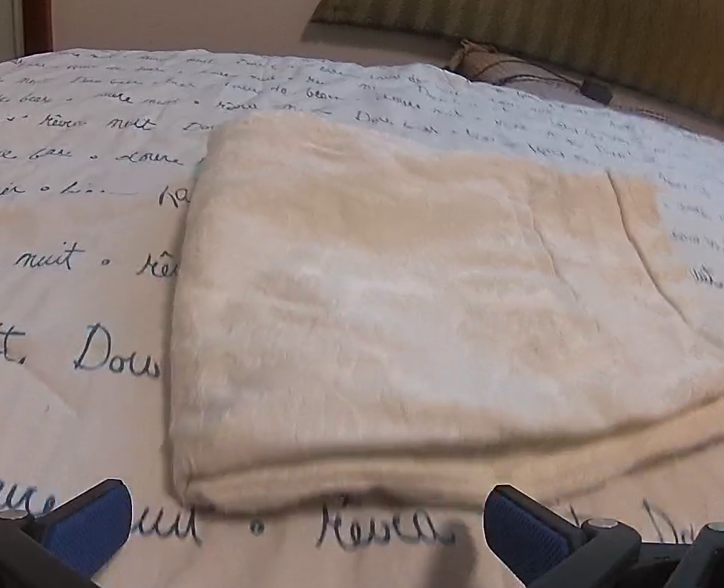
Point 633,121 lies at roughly 0.73 m from the camera.
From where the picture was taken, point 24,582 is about 0.06 m away.
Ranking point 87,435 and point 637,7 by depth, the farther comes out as point 637,7.
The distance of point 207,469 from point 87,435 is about 0.05 m.
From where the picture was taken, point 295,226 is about 0.24 m away.
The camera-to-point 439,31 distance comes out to 1.35 m.
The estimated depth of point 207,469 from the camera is 0.15 m.
